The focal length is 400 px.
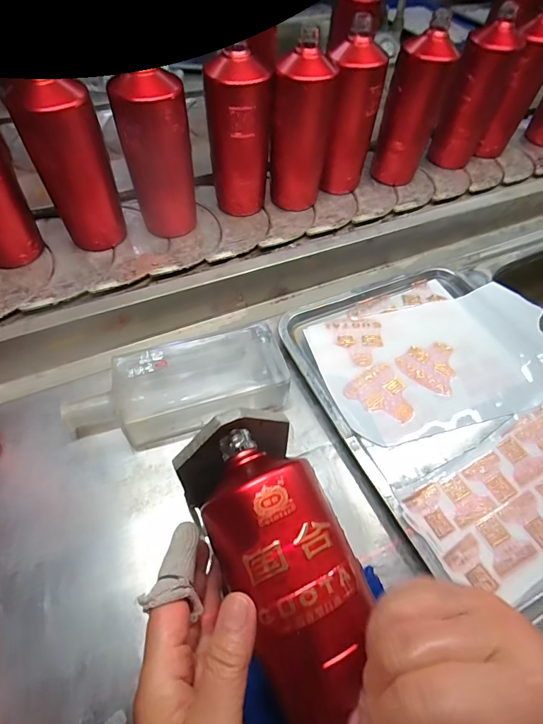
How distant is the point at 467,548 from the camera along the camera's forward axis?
35.3 cm

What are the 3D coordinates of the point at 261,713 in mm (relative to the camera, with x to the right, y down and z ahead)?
(-6, 214, 242)

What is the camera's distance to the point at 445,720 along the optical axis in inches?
5.59

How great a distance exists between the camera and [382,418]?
434mm

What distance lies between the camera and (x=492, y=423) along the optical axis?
17.27 inches

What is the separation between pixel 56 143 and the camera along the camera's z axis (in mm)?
439

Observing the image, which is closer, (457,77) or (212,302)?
(212,302)

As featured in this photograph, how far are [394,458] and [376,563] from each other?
10.1cm

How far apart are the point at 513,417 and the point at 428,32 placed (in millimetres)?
518

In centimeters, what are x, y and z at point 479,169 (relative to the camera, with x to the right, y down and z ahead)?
(38.1, -35.2, 72.8)

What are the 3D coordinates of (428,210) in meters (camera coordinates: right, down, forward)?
(0.255, -0.246, 0.644)

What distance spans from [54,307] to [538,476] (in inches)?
22.48

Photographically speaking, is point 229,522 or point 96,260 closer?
point 229,522

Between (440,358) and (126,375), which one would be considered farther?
(440,358)

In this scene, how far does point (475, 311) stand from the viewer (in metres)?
0.531

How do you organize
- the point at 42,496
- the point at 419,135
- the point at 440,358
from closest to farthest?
the point at 42,496, the point at 440,358, the point at 419,135

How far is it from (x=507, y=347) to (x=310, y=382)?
0.259m

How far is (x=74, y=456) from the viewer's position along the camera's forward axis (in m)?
0.405

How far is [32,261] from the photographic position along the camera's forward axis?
0.537 metres

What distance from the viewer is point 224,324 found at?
560 millimetres

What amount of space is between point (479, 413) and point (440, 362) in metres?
0.075

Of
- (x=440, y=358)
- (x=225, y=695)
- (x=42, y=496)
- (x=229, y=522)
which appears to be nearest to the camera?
(x=225, y=695)

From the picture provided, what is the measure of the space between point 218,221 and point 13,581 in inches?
19.62
